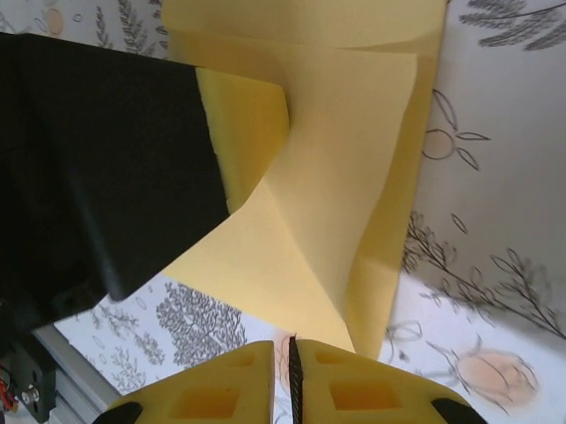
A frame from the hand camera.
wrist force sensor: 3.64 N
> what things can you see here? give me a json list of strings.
["yellow paper", "large black object", "white surface with plant drawings", "yellow gripper fingers"]
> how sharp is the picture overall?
it's a bit soft and grainy, but the main shapes are still clear.
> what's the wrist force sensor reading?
the wrist force sensor reads 3.64 N.
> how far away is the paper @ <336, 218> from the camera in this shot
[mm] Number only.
121
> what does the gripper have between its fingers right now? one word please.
nothing
